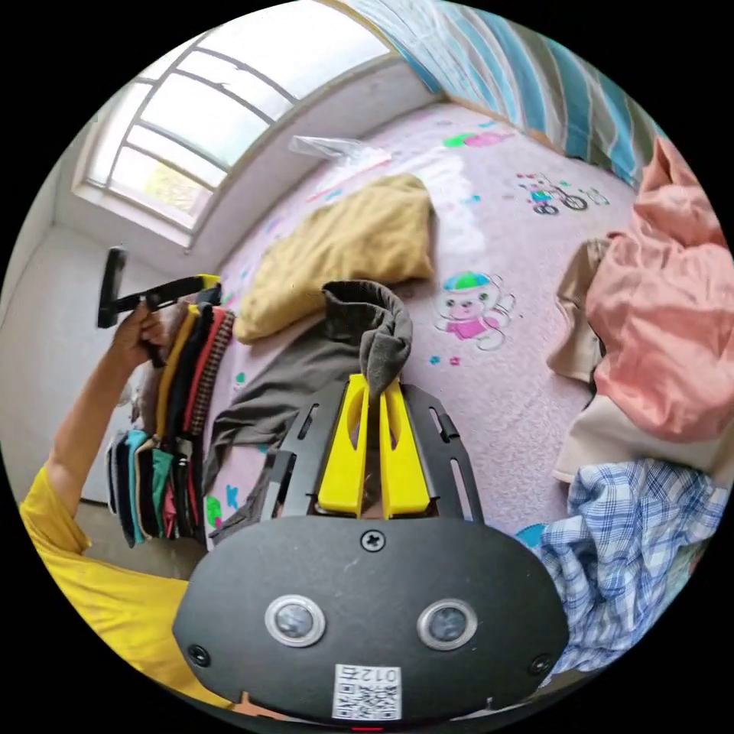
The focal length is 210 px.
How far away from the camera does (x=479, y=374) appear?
0.308m

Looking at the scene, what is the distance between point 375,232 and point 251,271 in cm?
108.8

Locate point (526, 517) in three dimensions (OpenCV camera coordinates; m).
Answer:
(0.220, 0.198, 0.211)

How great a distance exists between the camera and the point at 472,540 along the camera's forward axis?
0.138 ft

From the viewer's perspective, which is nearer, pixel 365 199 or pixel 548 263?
pixel 548 263

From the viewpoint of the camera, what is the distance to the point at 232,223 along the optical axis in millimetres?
1643

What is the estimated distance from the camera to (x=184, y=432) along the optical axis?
847mm

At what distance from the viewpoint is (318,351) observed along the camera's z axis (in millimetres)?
522

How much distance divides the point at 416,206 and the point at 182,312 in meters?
1.011

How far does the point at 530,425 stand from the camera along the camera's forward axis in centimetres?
24.7

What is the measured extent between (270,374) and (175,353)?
2.035ft

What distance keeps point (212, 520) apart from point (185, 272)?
3021mm

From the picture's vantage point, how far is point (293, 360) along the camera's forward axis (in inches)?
22.74

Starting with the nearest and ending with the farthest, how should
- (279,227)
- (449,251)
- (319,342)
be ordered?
1. (449,251)
2. (319,342)
3. (279,227)

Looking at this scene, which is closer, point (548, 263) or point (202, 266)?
point (548, 263)

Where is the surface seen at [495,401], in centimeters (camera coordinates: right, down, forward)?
(18.8, 4.1, 28.5)

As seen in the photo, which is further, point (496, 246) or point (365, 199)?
point (365, 199)

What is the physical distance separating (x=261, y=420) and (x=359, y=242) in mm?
544

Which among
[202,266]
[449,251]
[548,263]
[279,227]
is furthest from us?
[202,266]

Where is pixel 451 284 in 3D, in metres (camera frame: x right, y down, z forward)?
(0.160, -0.171, 0.374)

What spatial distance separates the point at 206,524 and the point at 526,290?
1399 millimetres

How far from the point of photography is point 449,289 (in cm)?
37.5

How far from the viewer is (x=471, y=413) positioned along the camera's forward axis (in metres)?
0.300
